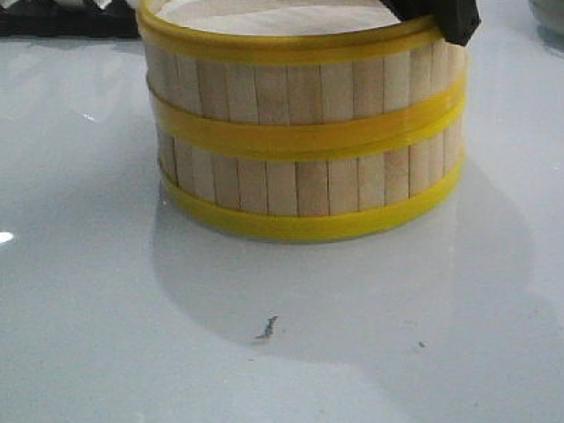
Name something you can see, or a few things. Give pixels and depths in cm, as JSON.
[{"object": "bamboo steamer tray yellow rim", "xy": [295, 50], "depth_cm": 35.1}]
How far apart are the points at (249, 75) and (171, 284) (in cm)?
12.5
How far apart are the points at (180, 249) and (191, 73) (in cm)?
10.9
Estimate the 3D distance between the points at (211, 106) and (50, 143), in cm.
23.2
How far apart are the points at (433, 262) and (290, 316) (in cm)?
9.2
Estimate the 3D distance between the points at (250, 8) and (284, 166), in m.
0.197
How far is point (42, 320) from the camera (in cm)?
34.3
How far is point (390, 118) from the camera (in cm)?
37.9
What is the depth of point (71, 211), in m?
0.441
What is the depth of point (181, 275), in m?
0.379
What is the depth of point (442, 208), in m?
0.439
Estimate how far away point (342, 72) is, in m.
0.358
